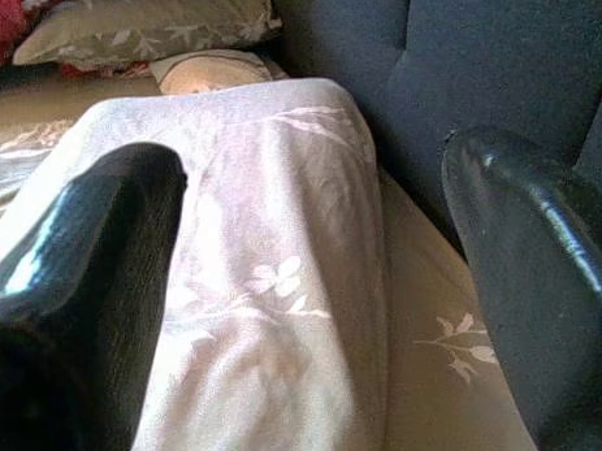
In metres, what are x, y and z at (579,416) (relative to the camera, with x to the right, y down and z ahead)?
(0.034, 0.023, 0.062)

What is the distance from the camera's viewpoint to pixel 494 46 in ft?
1.333

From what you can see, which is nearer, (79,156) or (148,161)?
(148,161)

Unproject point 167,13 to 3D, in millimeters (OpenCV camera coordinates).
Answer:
(-218, -344, 836)

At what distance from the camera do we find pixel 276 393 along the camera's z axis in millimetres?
295

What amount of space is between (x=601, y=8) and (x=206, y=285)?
31.4cm

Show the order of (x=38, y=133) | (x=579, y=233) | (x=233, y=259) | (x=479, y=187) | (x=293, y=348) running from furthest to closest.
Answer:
(x=38, y=133), (x=233, y=259), (x=293, y=348), (x=479, y=187), (x=579, y=233)

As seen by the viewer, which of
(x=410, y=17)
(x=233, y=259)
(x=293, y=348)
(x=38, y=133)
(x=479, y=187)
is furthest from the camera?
(x=38, y=133)

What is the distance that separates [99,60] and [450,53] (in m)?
0.614

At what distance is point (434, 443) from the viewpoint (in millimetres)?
391

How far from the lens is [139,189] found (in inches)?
2.85

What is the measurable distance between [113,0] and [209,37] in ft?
0.520

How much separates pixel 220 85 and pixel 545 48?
0.504 metres

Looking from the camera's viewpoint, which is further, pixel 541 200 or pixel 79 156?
pixel 79 156

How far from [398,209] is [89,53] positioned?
571 millimetres

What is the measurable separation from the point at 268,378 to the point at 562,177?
0.850 ft

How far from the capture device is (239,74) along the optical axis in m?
0.793

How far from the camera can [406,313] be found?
1.593ft

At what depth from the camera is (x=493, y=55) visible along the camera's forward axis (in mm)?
410

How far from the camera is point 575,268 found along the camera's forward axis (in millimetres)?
59

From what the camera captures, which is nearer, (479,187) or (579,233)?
(579,233)

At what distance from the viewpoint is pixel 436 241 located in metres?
0.557

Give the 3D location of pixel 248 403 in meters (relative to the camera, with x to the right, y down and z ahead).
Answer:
(-0.029, 0.100, 0.290)
